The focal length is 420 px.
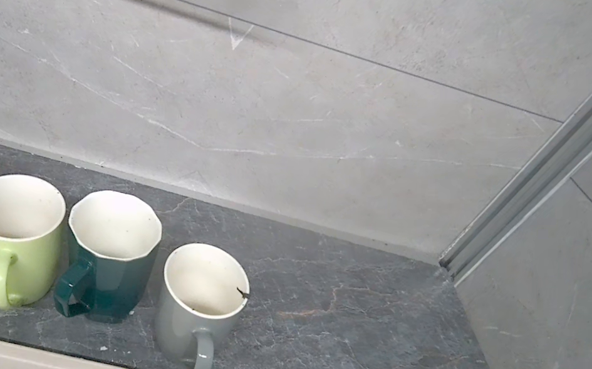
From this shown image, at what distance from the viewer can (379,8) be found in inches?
21.44

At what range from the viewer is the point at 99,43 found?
51.0 cm

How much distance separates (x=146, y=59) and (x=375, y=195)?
0.374 m

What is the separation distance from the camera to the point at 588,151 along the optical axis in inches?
25.31

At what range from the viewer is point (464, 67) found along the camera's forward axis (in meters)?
0.596

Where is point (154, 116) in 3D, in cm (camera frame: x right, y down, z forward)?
(-19.6, -8.7, 56.6)

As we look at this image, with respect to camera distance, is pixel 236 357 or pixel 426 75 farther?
pixel 426 75

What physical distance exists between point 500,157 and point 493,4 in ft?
0.640

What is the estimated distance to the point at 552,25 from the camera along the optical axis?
0.586m

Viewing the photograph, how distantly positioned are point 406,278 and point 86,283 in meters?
0.495

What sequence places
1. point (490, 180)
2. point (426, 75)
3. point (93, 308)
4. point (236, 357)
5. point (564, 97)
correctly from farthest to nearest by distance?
point (490, 180), point (564, 97), point (426, 75), point (236, 357), point (93, 308)

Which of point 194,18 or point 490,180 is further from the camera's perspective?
point 490,180

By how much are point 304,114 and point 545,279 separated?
14.69 inches

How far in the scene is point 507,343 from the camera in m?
0.640

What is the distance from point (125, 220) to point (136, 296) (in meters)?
0.071

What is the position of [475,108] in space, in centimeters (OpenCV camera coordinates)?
(21.5, -8.3, 62.5)

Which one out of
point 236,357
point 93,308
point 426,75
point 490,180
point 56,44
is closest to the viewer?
point 93,308

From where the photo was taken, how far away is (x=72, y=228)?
0.328 m

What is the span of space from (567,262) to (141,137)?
0.572 m

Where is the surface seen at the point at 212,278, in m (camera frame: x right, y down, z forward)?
(-0.083, 0.085, 0.396)

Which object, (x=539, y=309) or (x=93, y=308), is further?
(x=539, y=309)

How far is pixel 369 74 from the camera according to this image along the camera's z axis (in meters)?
0.582

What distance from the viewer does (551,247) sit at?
2.101ft
